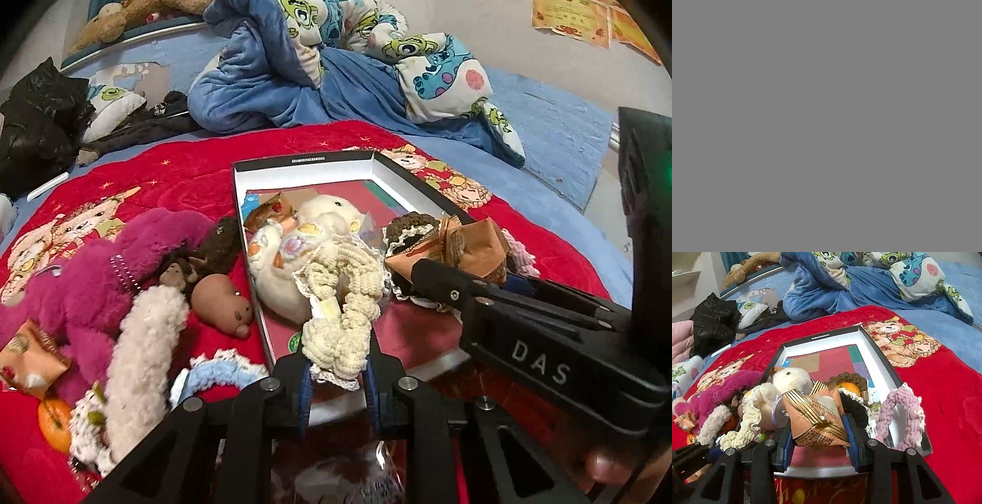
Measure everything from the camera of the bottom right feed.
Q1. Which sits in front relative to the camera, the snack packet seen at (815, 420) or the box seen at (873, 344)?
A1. The snack packet.

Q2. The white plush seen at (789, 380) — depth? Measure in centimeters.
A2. 16.2 centimeters.

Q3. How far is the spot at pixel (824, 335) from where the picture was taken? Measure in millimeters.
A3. 337 millimeters.

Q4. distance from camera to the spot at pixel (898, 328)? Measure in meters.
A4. 0.355 meters.

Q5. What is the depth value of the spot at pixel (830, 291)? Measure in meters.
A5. 0.677 meters.

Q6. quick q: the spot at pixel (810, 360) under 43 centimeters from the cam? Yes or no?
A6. Yes.

